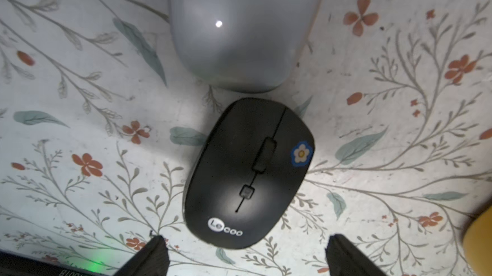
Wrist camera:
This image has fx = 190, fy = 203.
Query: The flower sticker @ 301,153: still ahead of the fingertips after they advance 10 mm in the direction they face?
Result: yes
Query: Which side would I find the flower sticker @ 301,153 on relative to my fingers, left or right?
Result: right
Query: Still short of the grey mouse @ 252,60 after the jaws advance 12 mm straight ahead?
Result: yes
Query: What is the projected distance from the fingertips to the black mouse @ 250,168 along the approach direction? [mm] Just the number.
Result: 14
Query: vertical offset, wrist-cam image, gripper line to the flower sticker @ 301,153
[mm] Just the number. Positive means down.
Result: -38
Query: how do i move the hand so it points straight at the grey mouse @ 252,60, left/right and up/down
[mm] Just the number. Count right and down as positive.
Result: [3, -79]
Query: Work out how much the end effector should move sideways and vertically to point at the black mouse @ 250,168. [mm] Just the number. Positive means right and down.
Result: [3, -33]
